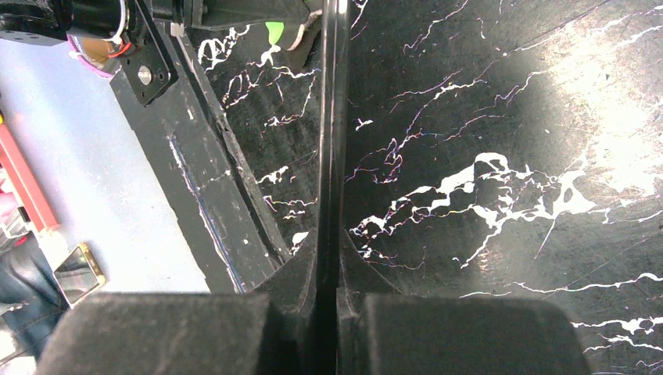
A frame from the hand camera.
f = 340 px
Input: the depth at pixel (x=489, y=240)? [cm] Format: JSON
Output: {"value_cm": 24.4}
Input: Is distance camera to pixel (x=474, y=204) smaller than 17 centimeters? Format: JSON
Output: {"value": false}
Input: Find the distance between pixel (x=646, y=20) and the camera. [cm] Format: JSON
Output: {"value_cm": 17.5}
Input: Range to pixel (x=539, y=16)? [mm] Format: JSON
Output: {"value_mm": 196}
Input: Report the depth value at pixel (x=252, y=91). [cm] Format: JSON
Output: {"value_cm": 31.2}
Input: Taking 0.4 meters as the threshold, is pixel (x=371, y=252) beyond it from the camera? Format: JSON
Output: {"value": false}
